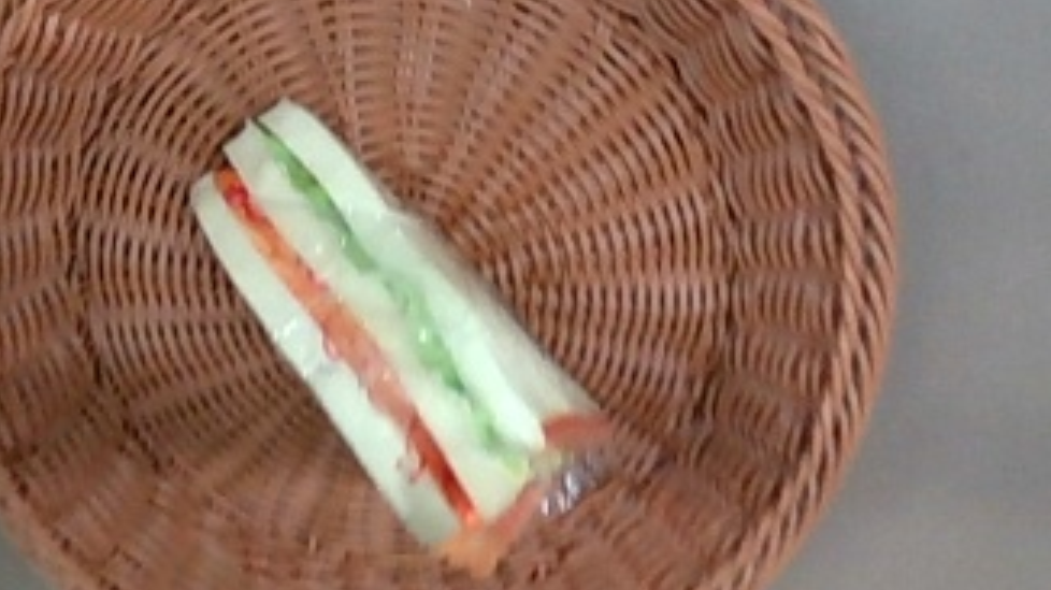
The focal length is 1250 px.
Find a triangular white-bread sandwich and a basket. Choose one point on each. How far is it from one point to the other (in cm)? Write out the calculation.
Triangular white-bread sandwich: pixel (433, 385), depth ≈ 32.5 cm
Basket: pixel (562, 46), depth ≈ 38.3 cm
Difference across the image ≈ 11.3 cm
Depth difference = 38.3 − 32.5 = 5.8 cm
Distance = √(difference across the image² + depth difference²) = √(11.3² + 5.8²) = 12.7 cm
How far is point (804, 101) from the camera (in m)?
0.341
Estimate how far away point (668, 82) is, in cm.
38.7
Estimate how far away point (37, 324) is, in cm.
41.5
